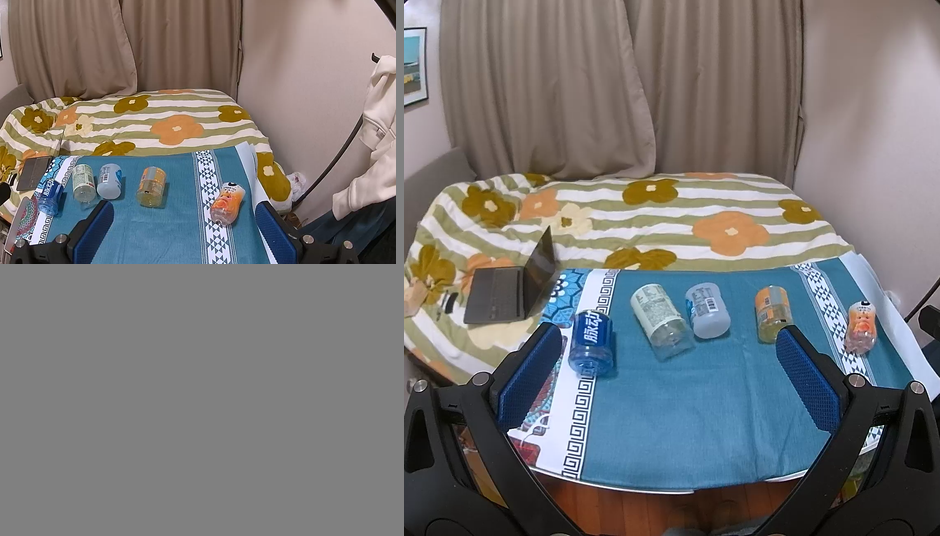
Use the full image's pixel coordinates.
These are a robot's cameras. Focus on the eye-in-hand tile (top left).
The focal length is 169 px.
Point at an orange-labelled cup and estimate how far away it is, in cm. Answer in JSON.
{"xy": [151, 186], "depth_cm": 35.9}
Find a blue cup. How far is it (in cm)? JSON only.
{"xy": [50, 194], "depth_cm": 32.8}
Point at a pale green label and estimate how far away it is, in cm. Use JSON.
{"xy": [83, 183], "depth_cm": 35.6}
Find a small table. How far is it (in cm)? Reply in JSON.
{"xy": [155, 242], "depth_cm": 31.8}
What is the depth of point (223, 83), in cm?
147.8
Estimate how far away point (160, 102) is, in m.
1.146
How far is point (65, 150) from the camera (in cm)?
82.2
